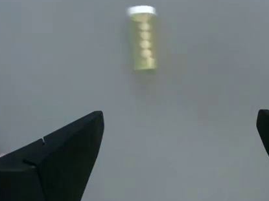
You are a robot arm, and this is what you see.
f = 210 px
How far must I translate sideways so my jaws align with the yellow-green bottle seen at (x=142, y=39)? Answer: About 1.4 inches left, I think.
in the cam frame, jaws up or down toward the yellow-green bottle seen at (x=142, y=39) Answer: Up, in the image.
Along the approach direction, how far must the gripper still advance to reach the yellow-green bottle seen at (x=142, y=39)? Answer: 5.2 inches along the approach axis.
